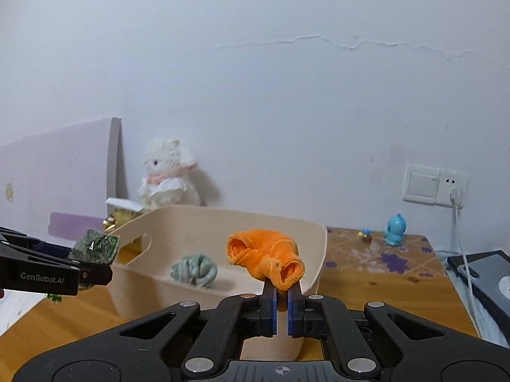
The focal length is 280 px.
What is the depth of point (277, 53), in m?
0.551
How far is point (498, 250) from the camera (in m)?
0.631
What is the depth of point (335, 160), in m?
0.628
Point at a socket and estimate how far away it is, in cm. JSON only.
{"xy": [450, 179], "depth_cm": 58.8}
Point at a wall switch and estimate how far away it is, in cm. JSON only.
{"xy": [422, 179], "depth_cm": 60.3}
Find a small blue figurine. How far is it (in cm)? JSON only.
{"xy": [397, 224], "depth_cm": 57.7}
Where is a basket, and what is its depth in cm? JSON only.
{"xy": [141, 287], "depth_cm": 27.0}
